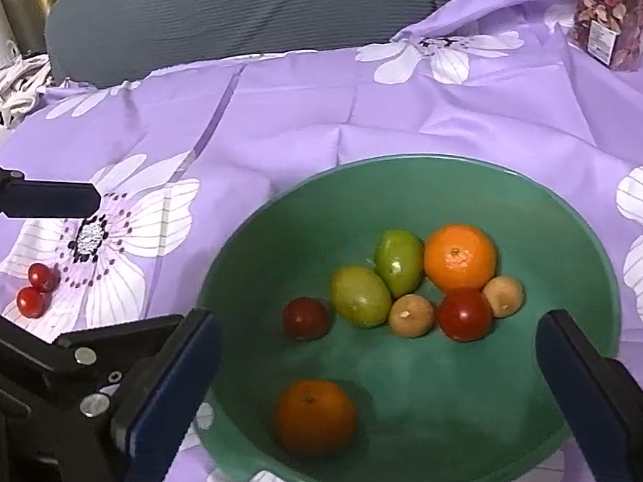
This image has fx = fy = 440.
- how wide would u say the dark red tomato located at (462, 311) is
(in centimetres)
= 3.2
